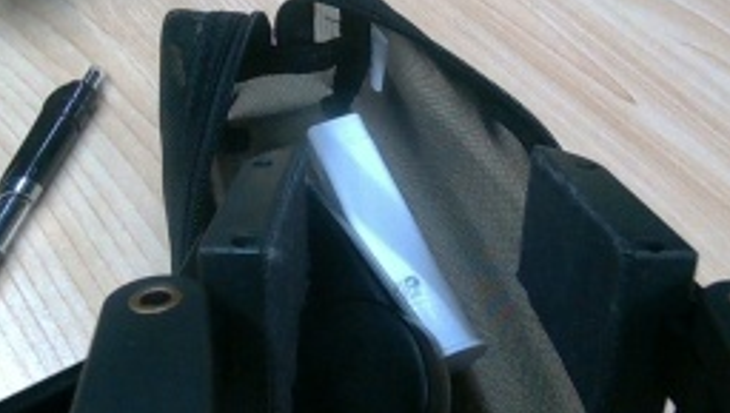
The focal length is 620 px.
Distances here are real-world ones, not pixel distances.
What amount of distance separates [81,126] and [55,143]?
0.050ft

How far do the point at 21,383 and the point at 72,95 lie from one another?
10.1cm

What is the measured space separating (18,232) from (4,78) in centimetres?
7.1

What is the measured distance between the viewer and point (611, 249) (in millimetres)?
76

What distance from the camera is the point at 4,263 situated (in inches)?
7.78

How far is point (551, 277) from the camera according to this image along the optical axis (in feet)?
0.306

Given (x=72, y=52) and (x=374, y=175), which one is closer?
(x=374, y=175)

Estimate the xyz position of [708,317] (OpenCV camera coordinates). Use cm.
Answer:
(3.8, 1.2, 7.0)

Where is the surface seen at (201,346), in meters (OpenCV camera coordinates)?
(-0.017, 0.014, 0.063)

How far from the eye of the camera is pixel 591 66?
0.855 feet

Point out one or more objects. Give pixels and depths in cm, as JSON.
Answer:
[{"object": "black pouch", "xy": [223, 101], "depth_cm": 13.4}]

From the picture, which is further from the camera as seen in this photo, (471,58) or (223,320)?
(471,58)

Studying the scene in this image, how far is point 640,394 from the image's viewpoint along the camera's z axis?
8.0cm

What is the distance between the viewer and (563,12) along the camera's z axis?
275 mm

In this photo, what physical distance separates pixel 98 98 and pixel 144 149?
3.1 centimetres

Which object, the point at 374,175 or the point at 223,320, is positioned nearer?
the point at 223,320

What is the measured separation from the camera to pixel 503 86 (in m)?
0.250

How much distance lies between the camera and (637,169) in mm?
236
